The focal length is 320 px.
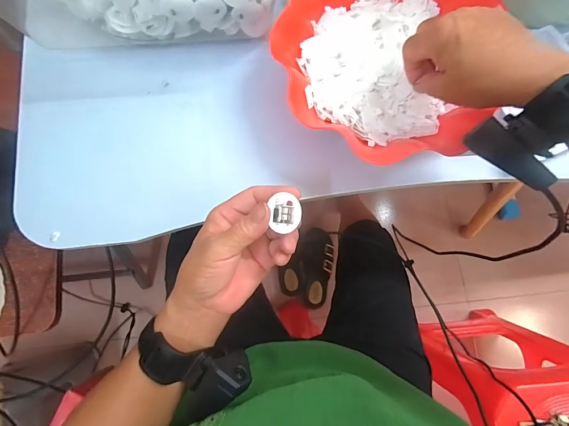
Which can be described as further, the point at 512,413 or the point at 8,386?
the point at 8,386

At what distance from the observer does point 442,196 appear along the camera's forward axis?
1.005 m

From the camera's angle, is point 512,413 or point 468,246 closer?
point 512,413

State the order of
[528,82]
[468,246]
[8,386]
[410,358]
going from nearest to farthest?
1. [528,82]
2. [410,358]
3. [8,386]
4. [468,246]

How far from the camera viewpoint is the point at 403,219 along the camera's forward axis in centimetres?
109.1

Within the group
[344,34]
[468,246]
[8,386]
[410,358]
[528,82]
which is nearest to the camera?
[528,82]

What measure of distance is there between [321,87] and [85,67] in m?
0.263

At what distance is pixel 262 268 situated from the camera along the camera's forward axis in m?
0.301

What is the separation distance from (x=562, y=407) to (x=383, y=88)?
58.4 centimetres

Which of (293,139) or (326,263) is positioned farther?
(326,263)

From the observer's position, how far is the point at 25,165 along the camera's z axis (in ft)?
1.139

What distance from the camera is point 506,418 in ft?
1.708

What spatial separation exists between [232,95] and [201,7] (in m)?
0.089

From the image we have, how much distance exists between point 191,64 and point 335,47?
166 mm

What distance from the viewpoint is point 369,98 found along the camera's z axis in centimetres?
33.5

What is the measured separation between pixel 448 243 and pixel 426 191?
0.566 feet

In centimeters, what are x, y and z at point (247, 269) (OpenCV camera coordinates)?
(-3.3, 5.0, 28.9)

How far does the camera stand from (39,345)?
930 millimetres

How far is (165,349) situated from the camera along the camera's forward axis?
264mm

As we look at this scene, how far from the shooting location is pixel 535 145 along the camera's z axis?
0.245 meters

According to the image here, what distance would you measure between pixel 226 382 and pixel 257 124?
10.31 inches

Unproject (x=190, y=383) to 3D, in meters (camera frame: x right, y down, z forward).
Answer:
(-0.081, 0.146, 0.278)

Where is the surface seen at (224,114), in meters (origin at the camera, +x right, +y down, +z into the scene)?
(-0.070, -0.114, 0.374)
